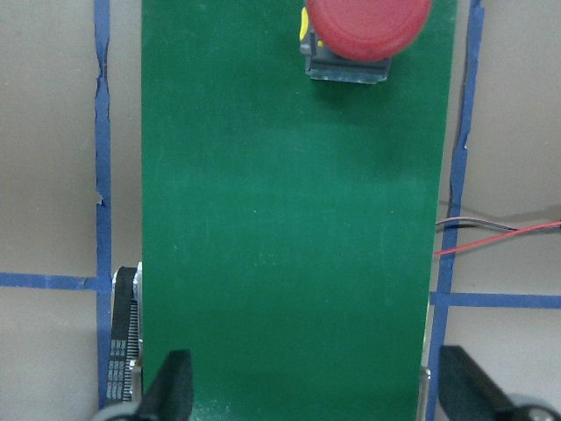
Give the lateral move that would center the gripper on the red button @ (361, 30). Approximately 1.6 centimeters right.
